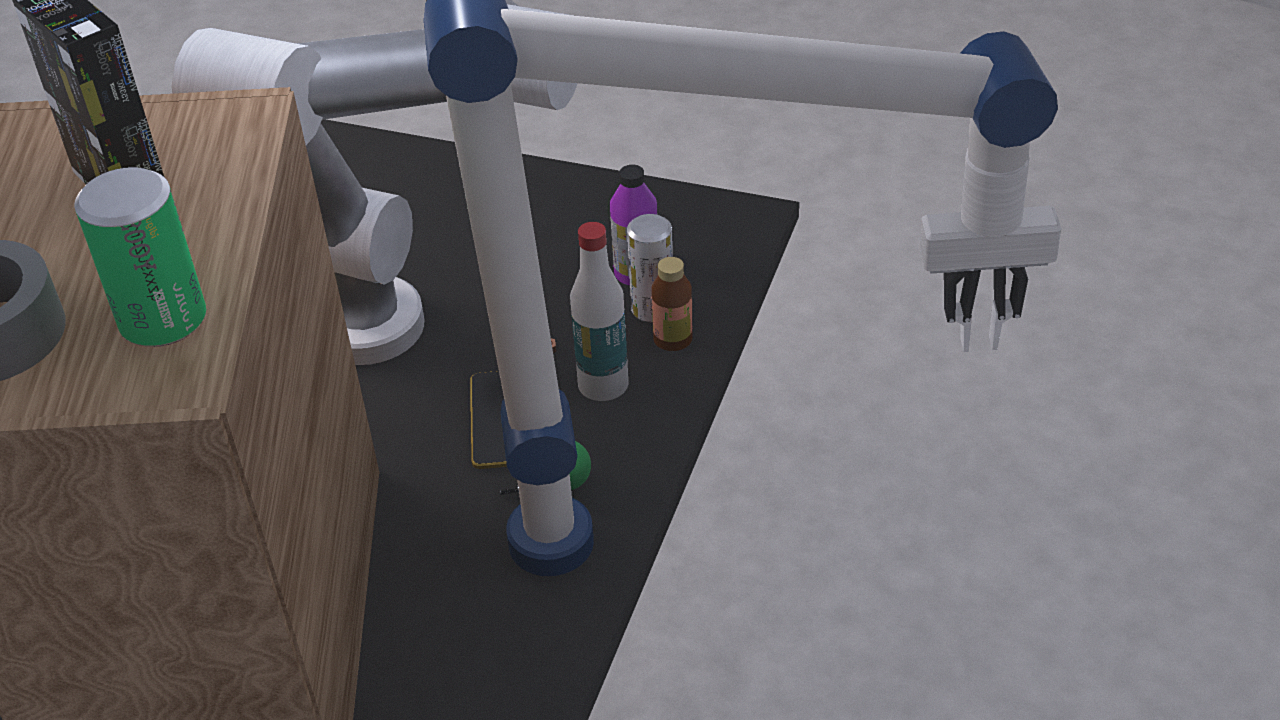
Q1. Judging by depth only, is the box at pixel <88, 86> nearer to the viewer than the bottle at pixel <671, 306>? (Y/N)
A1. Y

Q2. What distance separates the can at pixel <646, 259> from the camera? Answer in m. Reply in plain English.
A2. The range from the camera to the can at pixel <646, 259> is 1.84 meters.

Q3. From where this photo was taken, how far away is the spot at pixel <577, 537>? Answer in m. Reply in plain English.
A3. The camera is separated from the spot at pixel <577, 537> by 1.62 meters.

